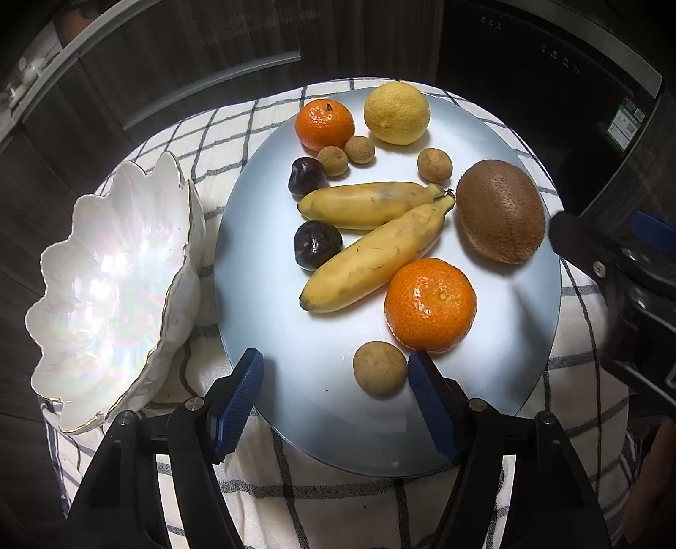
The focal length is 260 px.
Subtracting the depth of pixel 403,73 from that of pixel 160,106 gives -0.086 m.
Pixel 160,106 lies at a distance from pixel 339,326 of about 0.832 m.
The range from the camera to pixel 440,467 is 0.091 m.
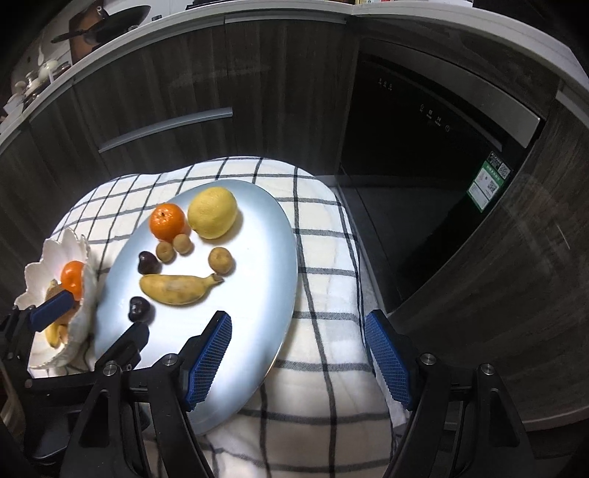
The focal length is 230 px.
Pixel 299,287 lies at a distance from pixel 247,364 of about 0.095 m.
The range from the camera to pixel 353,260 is 0.257 m.
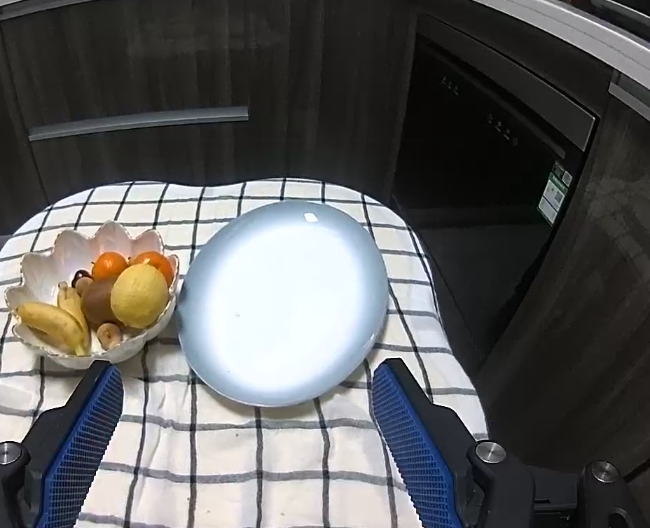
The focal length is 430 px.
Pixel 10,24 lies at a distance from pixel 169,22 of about 0.392 m.
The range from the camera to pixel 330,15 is 0.881 m.
